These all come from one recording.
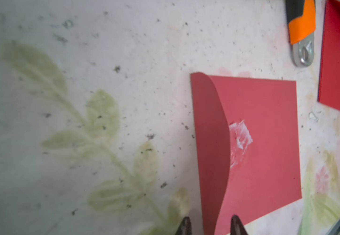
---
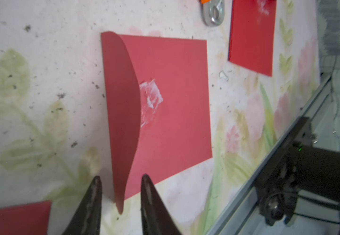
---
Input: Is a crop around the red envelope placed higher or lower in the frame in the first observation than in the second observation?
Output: lower
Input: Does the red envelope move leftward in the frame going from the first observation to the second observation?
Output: yes
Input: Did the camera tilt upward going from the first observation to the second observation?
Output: no
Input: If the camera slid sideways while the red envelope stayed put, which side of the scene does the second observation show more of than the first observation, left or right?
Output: right
